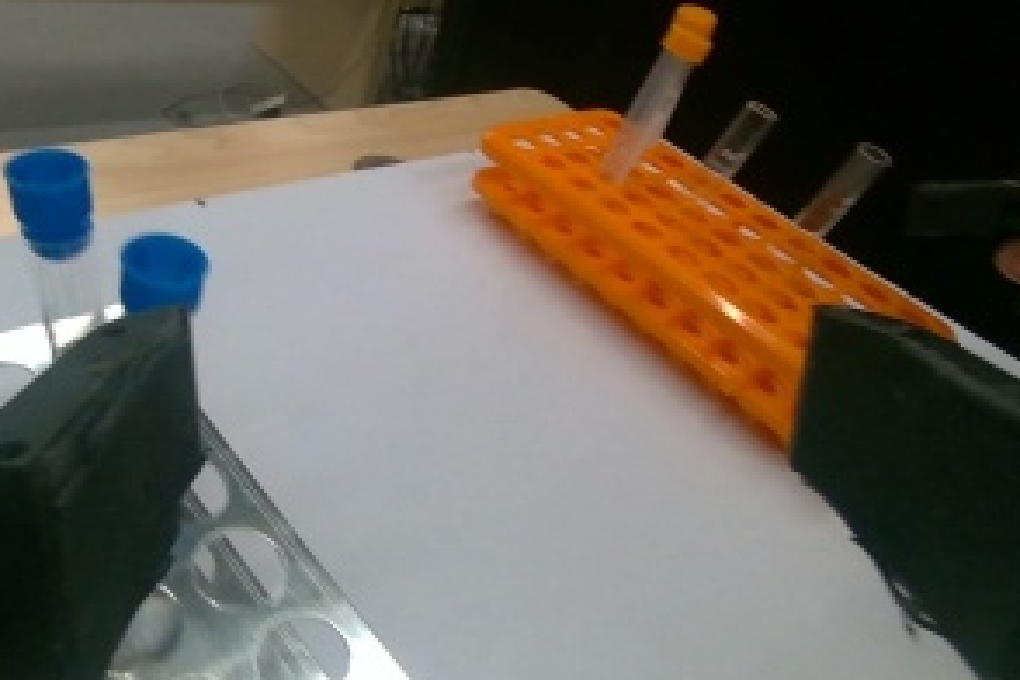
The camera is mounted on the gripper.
- Rotate this image 180 degrees: would the orange-capped tube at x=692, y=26 then appear higher than the blue cap at x=50, y=168?
- no
- In the camera's image, would moving the blue cap at x=50, y=168 straight to the right head it toward the orange-capped tube?
- yes
- At a constant speed, which of the blue cap at x=50, y=168 or the orange-capped tube would the camera reach sooner if heading straight for it?
- the blue cap
- Turn the image upside down: which of the blue cap at x=50, y=168 or the orange-capped tube would now appear lower?
- the orange-capped tube
- Sweeping a sheet leftward across the whole view, which ends up covered last: the orange-capped tube or the blue cap at x=50, y=168?
- the blue cap
- If the orange-capped tube were put where the blue cap at x=50, y=168 is and the blue cap at x=50, y=168 where the orange-capped tube is, would the blue cap at x=50, y=168 be moving toward the camera?
- no
